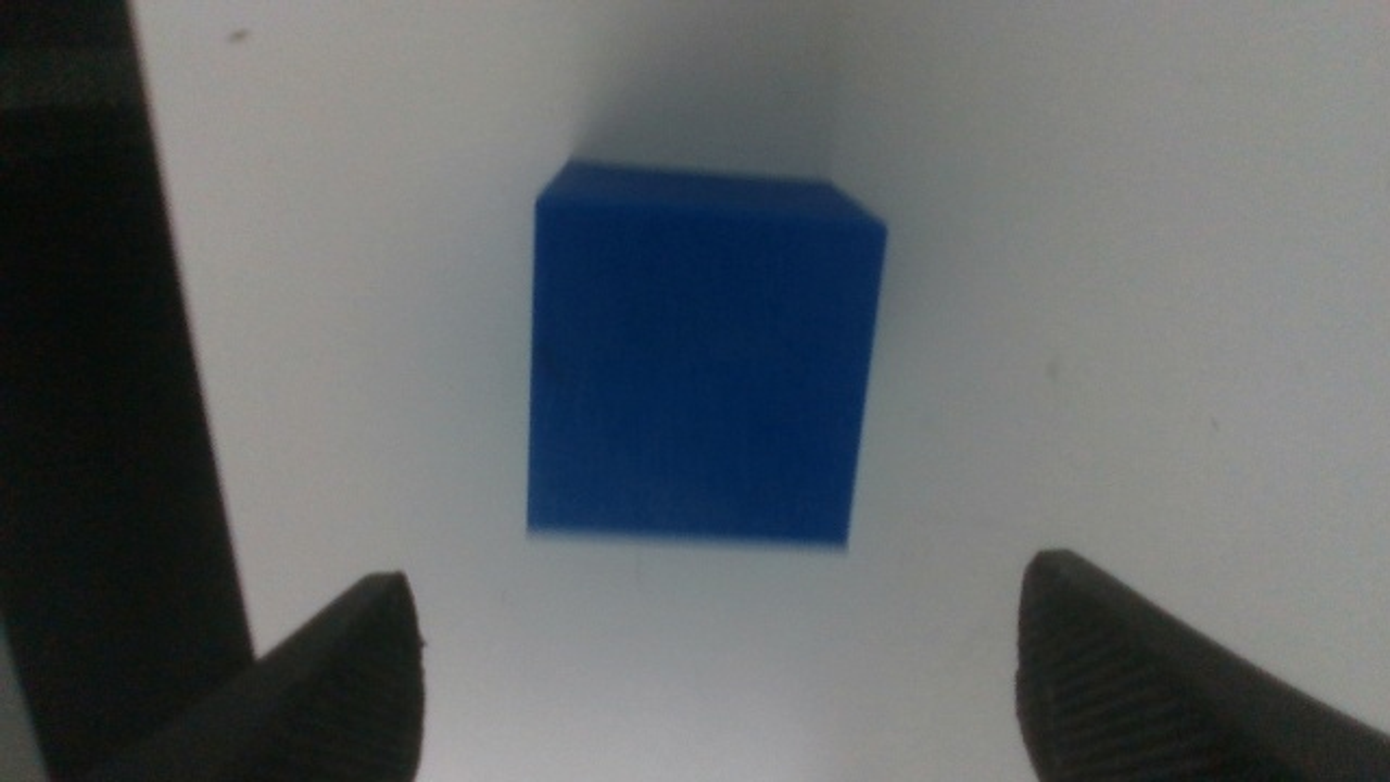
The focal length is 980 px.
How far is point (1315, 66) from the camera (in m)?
0.18
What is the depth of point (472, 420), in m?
0.19
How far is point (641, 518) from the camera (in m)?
0.14
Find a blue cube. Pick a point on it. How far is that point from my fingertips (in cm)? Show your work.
Where the fingertips would meet: pixel (736, 632), depth ≈ 11.9 cm
Blue cube: pixel (706, 272), depth ≈ 13.5 cm
Forward = object depth − fingertip depth = 13.5 − 11.9 = 1.6 cm
Right of the fingertips ≈ -0.4 cm
Down from the fingertips ≈ -4.6 cm
Straight-line distance = √(forward² + right² + down²) = √(1.6² + (-0.4)² + (-4.6)²) = 4.9 cm
